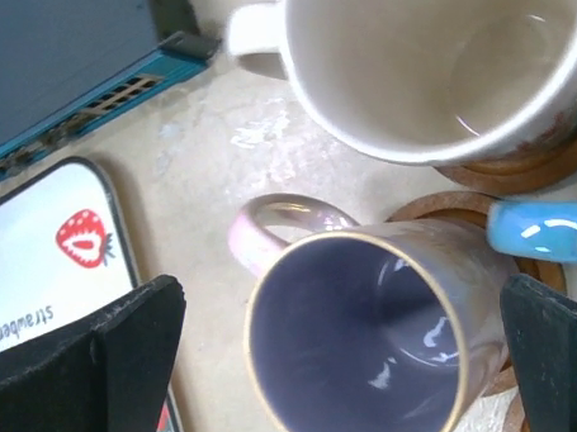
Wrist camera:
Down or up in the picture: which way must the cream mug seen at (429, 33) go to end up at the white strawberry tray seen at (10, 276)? down
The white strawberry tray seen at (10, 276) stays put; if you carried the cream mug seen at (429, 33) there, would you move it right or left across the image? left
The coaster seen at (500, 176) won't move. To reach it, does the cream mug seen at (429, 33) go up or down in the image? down
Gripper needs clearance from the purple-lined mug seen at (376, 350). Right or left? left
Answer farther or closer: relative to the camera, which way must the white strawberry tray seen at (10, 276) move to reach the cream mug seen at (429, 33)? closer
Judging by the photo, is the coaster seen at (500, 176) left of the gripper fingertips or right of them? right
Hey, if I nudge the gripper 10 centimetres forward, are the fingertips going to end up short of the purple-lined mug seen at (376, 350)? nope
